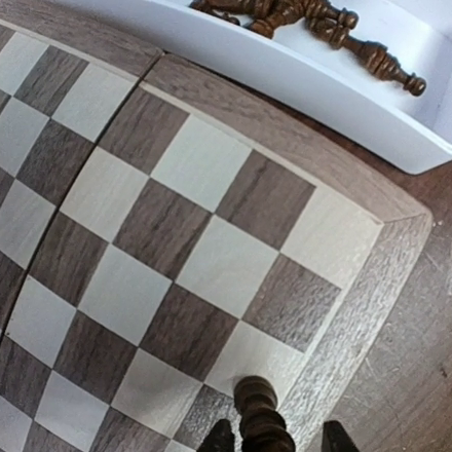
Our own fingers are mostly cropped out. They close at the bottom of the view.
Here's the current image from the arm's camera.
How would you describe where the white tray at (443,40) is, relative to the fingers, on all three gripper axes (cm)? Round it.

10 cm right; 14 cm up; 15 cm forward

